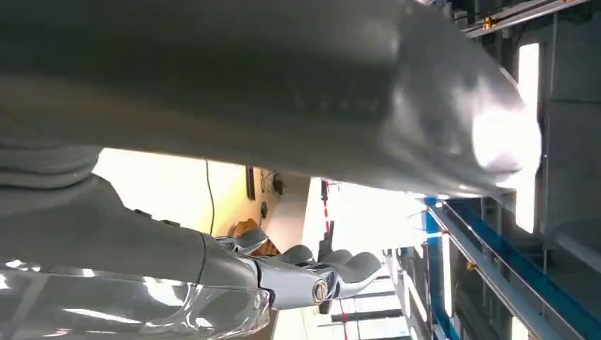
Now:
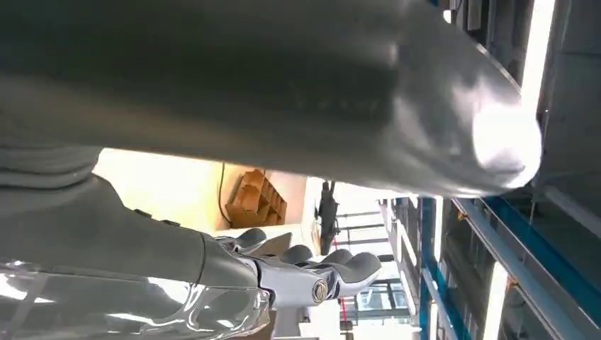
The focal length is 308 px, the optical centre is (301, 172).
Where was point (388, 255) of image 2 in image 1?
[396, 309]
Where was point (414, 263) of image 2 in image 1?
[424, 319]
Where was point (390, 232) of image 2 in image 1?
[397, 285]
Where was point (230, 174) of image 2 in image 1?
[221, 224]
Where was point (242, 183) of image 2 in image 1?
[234, 233]
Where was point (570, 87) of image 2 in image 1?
[565, 132]
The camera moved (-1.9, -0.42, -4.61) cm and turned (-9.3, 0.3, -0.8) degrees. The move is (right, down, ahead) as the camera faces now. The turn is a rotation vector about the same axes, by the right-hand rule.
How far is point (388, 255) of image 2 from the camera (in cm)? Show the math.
Match in image 1: (396, 309)
Lens distortion: small
With the camera's turn undone = (396, 309) rotated by (9.3, -0.3, 0.8) degrees = (388, 254)
Shift in y = 254 − 255 = -1 px, too small to triangulate
Estimated depth ≈ 467.0 cm
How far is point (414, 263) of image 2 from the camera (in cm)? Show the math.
Match in image 1: (424, 319)
Lens distortion: small
With the camera's turn undone = (424, 319) rotated by (9.3, -0.3, 0.8) degrees = (413, 263)
Shift in x = 413 − 414 = -1 px, too small to triangulate
Estimated depth ≈ 466.1 cm
